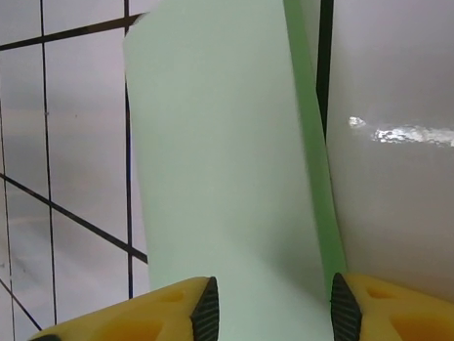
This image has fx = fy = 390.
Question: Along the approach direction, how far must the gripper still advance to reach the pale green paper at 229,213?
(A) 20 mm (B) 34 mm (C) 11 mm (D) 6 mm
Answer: B

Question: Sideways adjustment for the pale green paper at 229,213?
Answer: left 14 mm

